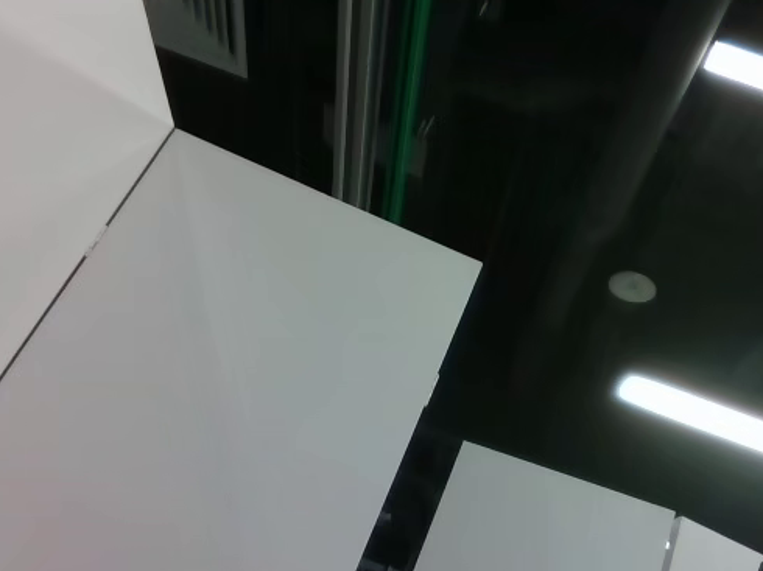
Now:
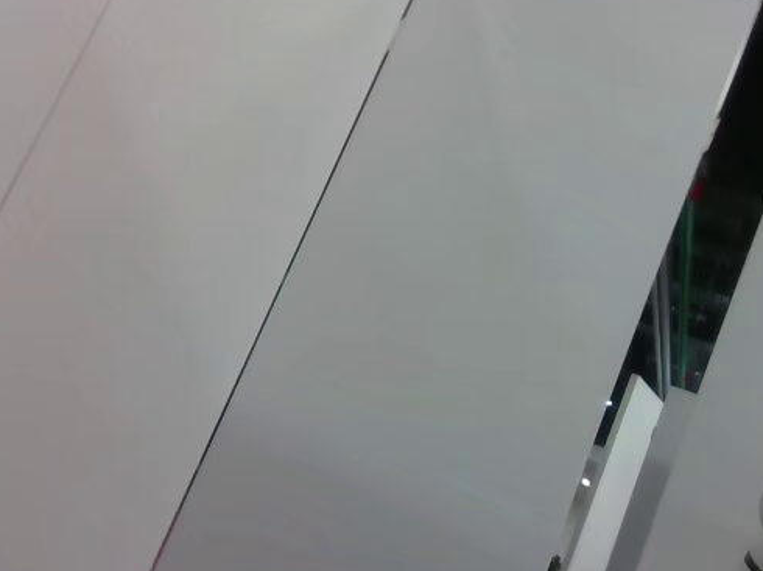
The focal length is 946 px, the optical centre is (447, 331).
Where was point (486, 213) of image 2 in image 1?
[185, 449]
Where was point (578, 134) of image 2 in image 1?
[298, 371]
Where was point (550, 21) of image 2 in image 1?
[277, 249]
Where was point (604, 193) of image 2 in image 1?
[322, 439]
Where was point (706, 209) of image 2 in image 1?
hidden
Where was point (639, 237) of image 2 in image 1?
[356, 490]
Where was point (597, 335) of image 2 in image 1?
out of view
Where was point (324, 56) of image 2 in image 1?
[10, 249]
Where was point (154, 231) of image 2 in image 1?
out of view
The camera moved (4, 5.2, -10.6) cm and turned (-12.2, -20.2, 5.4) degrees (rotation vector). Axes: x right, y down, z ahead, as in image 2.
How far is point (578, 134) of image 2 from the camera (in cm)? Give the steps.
In image 1: (298, 371)
Lens distortion: small
Corrected for the turn = (298, 371) rotated by (12.2, 20.2, -5.4) degrees = (631, 164)
Disparity in x = 631 − 578 = 53 px
Pixels from centre = 631 − 447 = 184 px
Depth = (focal length × move right − pixels from centre × move ahead) / disparity = (946 × 4 − 184 × (-10.6)) / 53 = (3784 − (-1950.4)) / 53 = 5734.4 / 53 = 108.2 cm
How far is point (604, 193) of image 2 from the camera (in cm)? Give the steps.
In image 1: (322, 439)
Lens distortion: small
Corrected for the turn = (322, 439) rotated by (12.2, 20.2, -5.4) degrees = (662, 230)
Disparity in x = 662 − 604 = 58 px
Pixels from centre = 662 − 447 = 215 px
Depth = (focal length × move right − pixels from centre × move ahead) / disparity = (946 × 4 − 215 × (-10.6)) / 58 = (3784 − (-2279)) / 58 = 6063 / 58 = 104.5 cm
